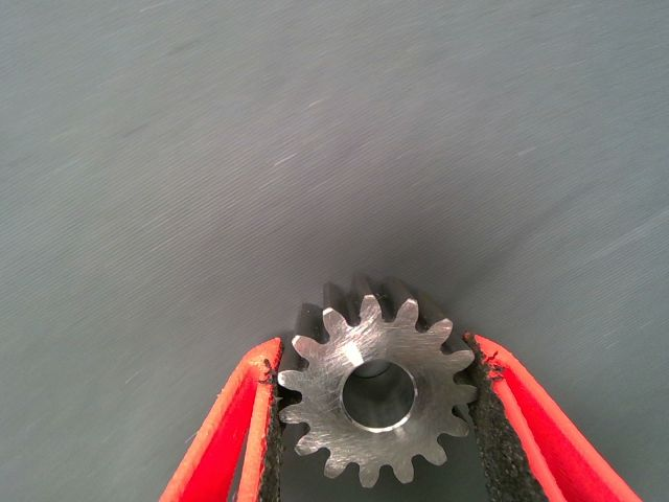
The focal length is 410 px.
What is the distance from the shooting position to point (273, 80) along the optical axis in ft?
0.303

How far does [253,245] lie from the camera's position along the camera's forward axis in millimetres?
98

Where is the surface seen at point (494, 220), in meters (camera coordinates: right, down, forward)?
(0.039, -0.009, 0.100)

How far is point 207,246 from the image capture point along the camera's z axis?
9.8 cm

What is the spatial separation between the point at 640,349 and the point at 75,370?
0.483ft

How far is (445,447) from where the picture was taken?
0.349 feet

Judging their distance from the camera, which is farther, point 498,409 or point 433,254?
point 433,254

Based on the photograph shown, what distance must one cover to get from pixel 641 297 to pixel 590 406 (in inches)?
1.27

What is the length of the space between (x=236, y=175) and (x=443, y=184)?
5.0 cm

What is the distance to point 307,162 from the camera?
96 millimetres

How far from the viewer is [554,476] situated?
6.9 cm

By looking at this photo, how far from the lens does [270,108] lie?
3.67 inches

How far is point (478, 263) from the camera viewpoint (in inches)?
3.98

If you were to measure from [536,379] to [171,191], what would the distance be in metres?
0.104

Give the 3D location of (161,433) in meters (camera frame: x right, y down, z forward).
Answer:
(-0.046, 0.045, 0.104)

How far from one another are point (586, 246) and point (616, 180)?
0.70 inches

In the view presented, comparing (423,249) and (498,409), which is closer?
(498,409)

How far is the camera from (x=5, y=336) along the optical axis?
9.8 centimetres

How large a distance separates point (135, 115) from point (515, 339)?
0.108m

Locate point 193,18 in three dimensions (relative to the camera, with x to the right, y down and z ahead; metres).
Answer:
(-0.032, -0.054, 0.089)
